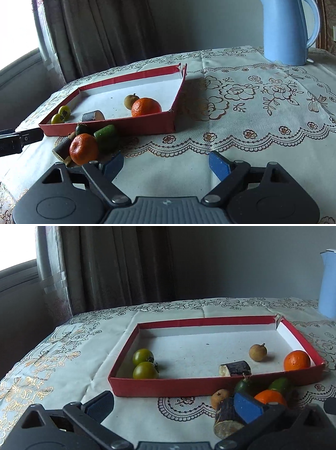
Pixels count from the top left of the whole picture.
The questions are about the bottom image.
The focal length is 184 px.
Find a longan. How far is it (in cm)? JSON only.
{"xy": [219, 398], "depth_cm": 19.4}
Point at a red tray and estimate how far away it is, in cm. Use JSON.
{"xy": [169, 386], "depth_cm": 21.7}
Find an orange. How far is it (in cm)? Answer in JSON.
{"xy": [296, 360], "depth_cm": 21.0}
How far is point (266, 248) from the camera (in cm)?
88.0
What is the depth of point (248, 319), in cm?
36.3
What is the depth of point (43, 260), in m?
0.558
